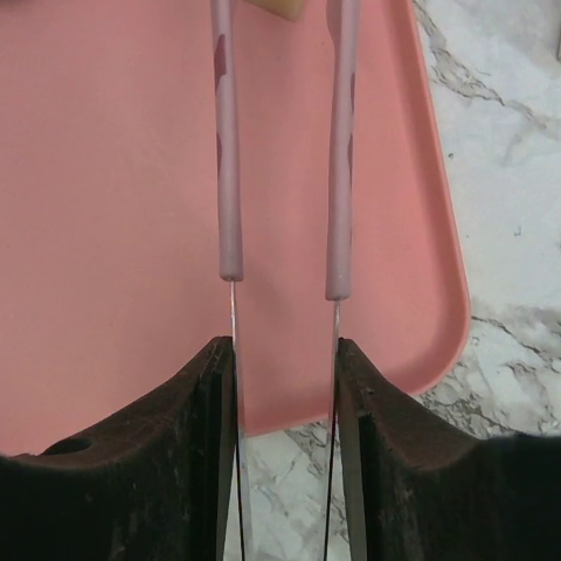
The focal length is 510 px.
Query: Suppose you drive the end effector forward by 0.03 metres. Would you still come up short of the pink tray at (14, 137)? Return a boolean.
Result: true
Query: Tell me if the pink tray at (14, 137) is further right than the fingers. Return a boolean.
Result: false
